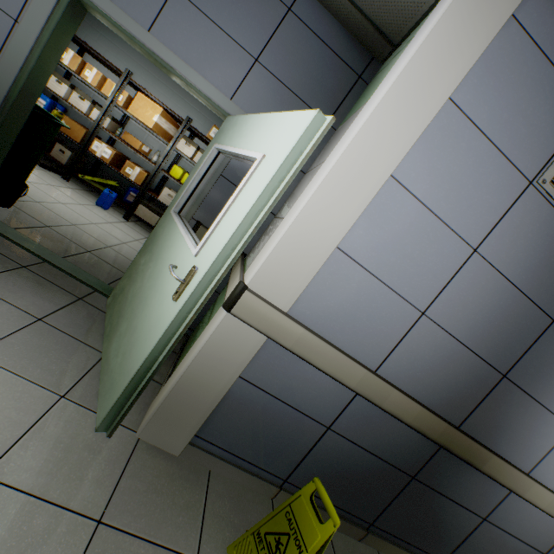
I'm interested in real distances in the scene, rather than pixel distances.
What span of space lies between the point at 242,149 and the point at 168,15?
1587mm

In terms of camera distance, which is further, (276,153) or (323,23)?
(323,23)

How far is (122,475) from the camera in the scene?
1.44 m

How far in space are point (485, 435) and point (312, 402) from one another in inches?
53.2

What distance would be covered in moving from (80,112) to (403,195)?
593 centimetres

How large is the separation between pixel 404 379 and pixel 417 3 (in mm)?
2532

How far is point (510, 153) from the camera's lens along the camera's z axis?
1.57m

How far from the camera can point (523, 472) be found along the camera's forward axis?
2062mm

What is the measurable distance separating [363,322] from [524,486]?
1912mm

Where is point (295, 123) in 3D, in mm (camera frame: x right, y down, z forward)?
(94, -774, 1395)

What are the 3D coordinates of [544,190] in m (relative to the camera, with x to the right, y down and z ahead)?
(1.58, -0.52, 1.64)

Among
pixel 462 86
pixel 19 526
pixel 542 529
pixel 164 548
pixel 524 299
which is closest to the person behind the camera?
pixel 19 526

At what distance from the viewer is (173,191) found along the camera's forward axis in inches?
225

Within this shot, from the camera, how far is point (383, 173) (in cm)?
149

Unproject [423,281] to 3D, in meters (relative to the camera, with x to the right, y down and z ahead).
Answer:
(0.90, 0.03, 1.69)

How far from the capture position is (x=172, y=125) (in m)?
5.29

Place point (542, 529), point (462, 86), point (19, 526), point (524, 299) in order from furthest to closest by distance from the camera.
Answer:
point (542, 529), point (524, 299), point (462, 86), point (19, 526)

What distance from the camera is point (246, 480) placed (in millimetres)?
1849

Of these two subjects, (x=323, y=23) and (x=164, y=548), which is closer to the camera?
(x=164, y=548)

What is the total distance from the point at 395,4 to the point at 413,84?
3.72 feet

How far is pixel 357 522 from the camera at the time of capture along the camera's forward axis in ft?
6.77

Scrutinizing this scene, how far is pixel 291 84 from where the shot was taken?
2496mm
